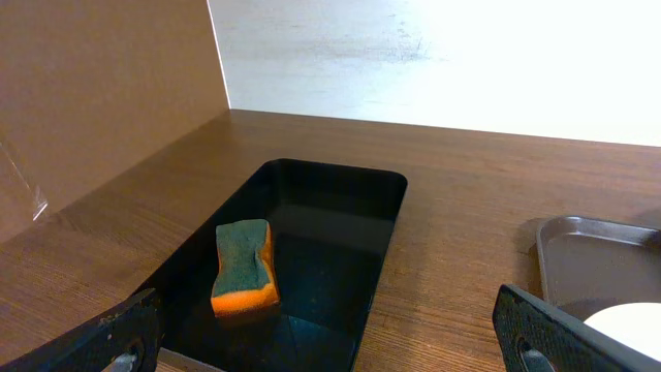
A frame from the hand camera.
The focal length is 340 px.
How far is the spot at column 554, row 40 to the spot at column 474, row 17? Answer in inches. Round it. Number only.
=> 5
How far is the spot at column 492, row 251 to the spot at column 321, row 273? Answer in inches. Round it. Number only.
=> 7
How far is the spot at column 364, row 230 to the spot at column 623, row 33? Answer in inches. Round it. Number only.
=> 18
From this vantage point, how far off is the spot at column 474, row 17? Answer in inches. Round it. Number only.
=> 20
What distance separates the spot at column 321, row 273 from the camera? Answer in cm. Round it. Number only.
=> 33
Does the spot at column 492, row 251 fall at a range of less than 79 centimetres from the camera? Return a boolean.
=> True
